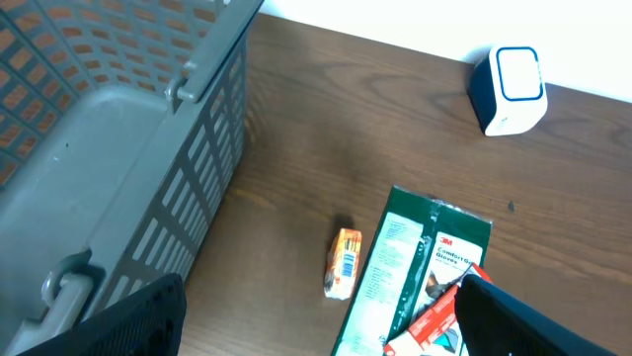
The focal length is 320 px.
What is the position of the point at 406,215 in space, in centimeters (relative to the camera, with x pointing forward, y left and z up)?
(43.6, -12.0, -5.0)

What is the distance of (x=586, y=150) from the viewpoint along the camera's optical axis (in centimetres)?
53.4

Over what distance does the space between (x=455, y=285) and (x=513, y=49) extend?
365 mm

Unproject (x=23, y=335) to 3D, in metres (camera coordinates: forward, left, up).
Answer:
(0.113, 0.105, -0.056)

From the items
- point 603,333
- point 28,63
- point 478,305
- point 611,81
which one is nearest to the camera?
point 478,305

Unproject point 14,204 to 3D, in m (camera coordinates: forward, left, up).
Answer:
(0.364, 0.349, -0.029)

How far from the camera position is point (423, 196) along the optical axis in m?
0.463

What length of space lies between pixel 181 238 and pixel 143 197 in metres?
0.132

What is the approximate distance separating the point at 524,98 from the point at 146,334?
55.8cm

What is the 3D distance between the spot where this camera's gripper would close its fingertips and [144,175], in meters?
0.107

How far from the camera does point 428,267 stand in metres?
0.400

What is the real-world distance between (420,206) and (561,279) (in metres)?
0.219

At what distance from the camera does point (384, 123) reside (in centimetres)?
51.0

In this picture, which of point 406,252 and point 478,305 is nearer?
point 478,305

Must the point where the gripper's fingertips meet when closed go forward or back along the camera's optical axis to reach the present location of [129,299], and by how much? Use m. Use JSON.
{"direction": "back", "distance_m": 0.020}

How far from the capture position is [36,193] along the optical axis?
374 mm

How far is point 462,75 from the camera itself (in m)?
0.572

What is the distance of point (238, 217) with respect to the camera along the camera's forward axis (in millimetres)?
421

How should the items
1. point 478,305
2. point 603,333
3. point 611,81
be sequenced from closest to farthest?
point 478,305, point 603,333, point 611,81

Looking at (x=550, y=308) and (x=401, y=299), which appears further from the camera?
(x=550, y=308)

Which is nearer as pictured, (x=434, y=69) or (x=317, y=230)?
(x=317, y=230)

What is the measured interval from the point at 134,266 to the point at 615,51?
721 millimetres

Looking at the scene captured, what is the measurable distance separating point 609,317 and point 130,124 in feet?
2.262

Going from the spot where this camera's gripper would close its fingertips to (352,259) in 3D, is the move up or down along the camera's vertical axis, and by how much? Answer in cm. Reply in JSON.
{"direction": "down", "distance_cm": 5.8}

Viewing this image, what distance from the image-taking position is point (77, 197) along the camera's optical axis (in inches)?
14.94

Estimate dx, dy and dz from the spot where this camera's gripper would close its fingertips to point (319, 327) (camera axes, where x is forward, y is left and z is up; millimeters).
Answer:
(283, -3, -143)

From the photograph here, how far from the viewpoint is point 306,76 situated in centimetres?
53.0
